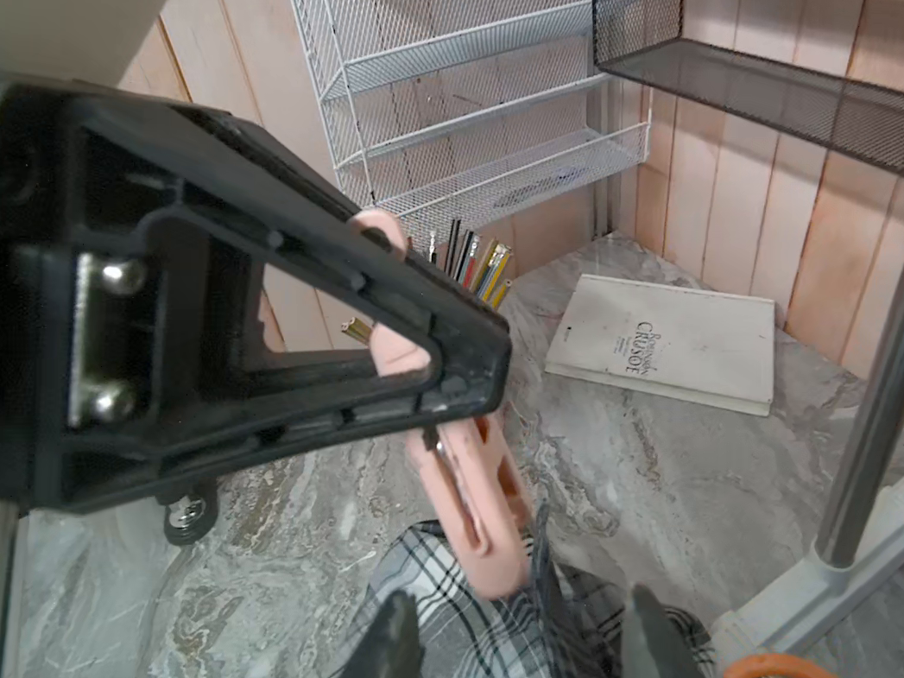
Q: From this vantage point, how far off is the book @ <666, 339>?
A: The depth is 61.0 cm.
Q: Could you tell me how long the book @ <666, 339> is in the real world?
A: Around 22.3 cm, longest side.
